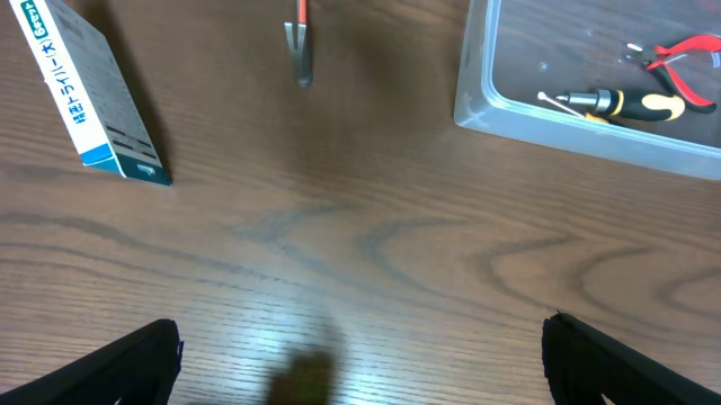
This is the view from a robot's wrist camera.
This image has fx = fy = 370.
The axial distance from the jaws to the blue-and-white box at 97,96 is 7.7 inches.
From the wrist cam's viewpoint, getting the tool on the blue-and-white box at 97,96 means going up.
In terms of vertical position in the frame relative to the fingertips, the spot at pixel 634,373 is further down.
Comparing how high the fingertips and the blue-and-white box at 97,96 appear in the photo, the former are lower.
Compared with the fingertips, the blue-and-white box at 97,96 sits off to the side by 7.5 inches to the left.
